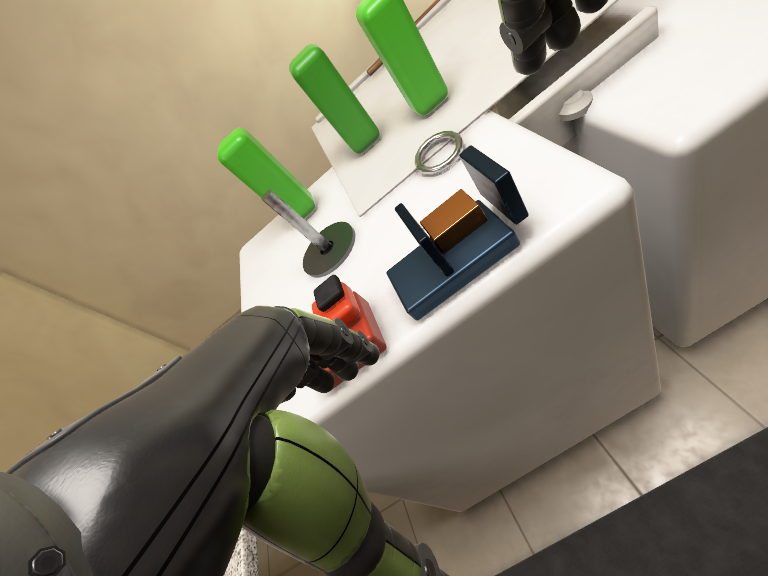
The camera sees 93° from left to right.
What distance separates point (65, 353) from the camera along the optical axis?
2071mm

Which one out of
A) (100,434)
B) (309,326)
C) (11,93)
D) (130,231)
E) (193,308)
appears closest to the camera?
(100,434)

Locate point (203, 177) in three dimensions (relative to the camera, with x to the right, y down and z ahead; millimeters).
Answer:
(-1044, -639, 2090)

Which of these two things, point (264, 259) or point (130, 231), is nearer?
point (264, 259)

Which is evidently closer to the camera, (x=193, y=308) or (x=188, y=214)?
(x=188, y=214)

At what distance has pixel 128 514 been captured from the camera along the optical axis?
5.9 centimetres

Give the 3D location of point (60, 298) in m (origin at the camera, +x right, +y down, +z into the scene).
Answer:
(-2.022, 0.066, 2.258)

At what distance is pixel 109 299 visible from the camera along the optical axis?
7.803 ft

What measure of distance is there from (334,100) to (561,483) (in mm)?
1294

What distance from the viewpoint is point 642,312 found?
728mm

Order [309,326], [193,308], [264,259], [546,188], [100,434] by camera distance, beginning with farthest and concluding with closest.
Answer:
1. [193,308]
2. [264,259]
3. [546,188]
4. [309,326]
5. [100,434]

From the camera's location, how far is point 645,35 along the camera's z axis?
711 mm

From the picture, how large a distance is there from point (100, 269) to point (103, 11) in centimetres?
138.7

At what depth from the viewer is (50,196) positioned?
191.5cm

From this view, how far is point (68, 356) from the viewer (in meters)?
2.074

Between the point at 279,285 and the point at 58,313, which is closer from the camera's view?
the point at 279,285

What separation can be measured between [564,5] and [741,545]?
1.292 metres

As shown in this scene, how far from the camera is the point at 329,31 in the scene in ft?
6.042

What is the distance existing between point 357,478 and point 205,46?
2195 millimetres

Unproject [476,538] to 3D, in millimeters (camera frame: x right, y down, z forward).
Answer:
(306, 830, 1197)

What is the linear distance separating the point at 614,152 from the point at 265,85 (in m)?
1.786

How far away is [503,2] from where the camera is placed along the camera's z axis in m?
0.133
